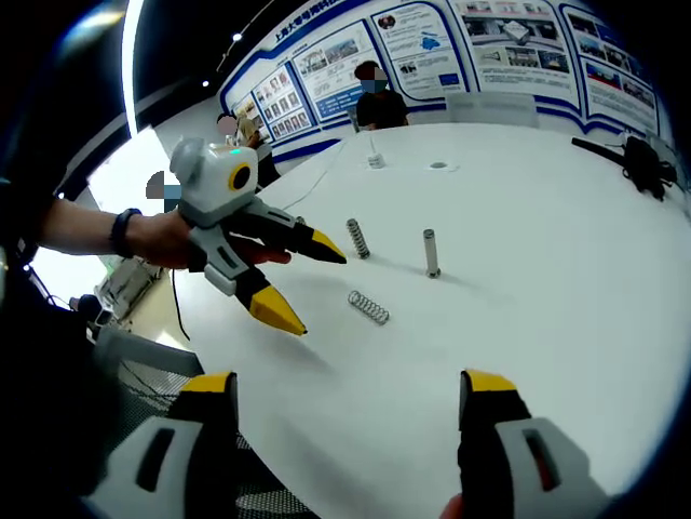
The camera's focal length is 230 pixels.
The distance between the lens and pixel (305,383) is twenty centimetres.
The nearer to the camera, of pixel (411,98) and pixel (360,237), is pixel (360,237).
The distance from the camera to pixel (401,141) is seventy-three centimetres.
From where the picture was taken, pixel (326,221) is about forty-three centimetres away.
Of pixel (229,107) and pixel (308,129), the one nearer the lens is pixel (308,129).
